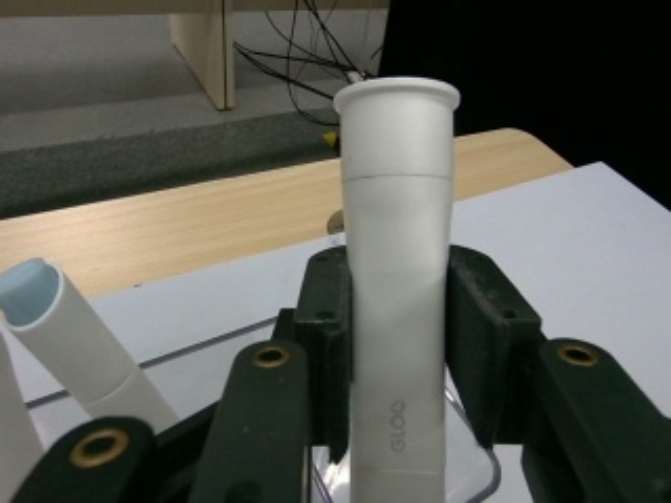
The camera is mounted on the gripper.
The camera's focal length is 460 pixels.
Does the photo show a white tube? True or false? true
